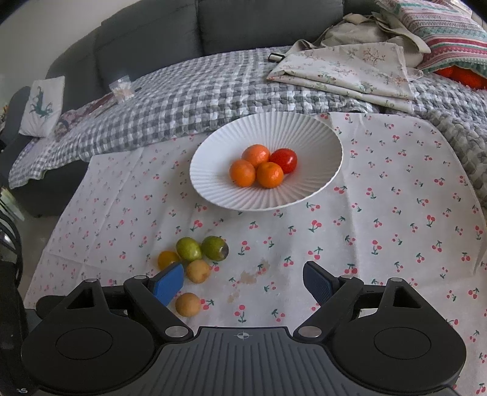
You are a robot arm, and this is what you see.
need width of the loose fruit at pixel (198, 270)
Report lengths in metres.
0.026m
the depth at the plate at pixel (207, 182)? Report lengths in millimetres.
The plate at pixel (207, 182) sits about 303mm away.
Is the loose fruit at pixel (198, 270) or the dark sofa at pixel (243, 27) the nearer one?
The loose fruit is closer to the camera.
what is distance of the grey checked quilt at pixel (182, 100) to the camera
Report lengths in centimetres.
Approximately 44.9cm.
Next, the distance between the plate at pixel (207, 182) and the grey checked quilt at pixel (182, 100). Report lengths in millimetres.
Estimated: 266mm.
